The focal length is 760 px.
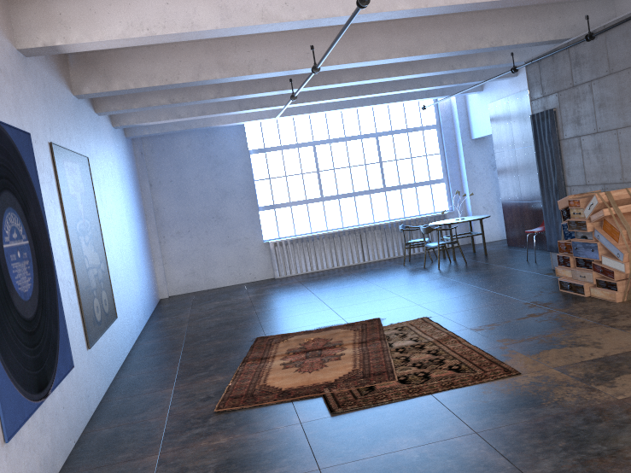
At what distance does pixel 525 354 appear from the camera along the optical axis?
22.8ft

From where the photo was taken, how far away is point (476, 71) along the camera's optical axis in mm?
14486

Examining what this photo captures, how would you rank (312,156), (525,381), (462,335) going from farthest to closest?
1. (312,156)
2. (462,335)
3. (525,381)

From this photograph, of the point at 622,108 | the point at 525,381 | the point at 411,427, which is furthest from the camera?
the point at 622,108

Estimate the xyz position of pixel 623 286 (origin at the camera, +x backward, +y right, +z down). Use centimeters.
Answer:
(-853, 359, 58)

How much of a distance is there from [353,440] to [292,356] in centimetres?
314

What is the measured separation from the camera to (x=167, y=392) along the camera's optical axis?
7.99 m

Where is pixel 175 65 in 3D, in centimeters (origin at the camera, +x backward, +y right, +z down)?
(-1002, -180, -221)

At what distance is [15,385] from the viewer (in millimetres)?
5210

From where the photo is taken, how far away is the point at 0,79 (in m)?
6.29

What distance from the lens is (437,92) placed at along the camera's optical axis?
16.4 metres

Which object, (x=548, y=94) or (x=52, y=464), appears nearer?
(x=52, y=464)

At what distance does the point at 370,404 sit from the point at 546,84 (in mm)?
6856

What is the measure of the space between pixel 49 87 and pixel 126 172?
20.9ft

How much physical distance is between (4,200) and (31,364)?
1204 millimetres

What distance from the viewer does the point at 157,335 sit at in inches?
471

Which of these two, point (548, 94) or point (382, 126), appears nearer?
point (548, 94)

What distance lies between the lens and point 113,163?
42.3 ft

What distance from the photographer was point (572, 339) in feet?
23.7

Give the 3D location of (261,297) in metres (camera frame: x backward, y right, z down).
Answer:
(-14.47, -1.01, 1.16)

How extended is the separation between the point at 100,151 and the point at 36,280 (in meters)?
5.53

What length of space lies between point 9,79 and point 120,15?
1188mm
